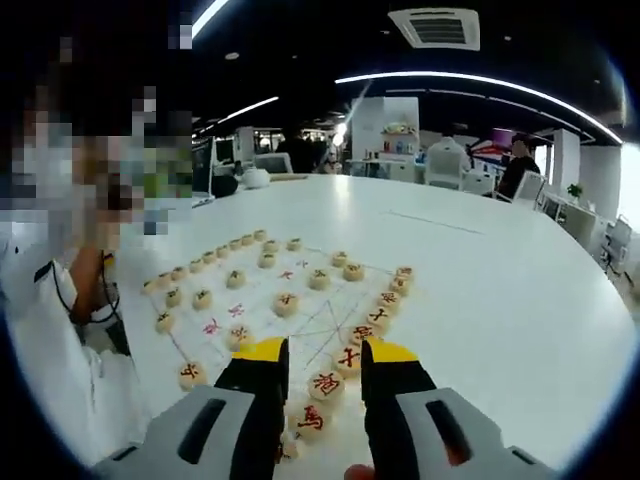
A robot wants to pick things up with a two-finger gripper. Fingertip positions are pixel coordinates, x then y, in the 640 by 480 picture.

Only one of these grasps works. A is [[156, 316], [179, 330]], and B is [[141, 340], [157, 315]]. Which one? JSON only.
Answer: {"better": "A", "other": "misses"}

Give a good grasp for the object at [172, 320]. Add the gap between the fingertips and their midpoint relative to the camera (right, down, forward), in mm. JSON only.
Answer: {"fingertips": [[152, 315], [182, 333]], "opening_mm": 67, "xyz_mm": [-183, 96, 180]}

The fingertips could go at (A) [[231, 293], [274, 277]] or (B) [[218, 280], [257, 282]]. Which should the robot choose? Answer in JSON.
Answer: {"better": "B", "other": "misses"}

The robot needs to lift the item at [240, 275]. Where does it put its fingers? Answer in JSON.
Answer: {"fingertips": [[216, 288], [257, 274]]}

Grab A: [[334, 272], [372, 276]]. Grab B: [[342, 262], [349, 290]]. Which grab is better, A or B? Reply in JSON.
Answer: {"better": "A", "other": "blocked"}

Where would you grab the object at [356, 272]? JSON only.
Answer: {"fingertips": [[335, 273], [371, 275]]}

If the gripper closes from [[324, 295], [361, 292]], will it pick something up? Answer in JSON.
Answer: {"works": false, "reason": "misses"}

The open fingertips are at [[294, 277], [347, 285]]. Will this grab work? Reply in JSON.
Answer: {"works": true}

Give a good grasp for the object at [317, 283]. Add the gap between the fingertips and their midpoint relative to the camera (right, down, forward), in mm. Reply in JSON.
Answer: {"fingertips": [[302, 282], [337, 280]], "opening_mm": 45, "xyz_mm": [-5, 50, 265]}

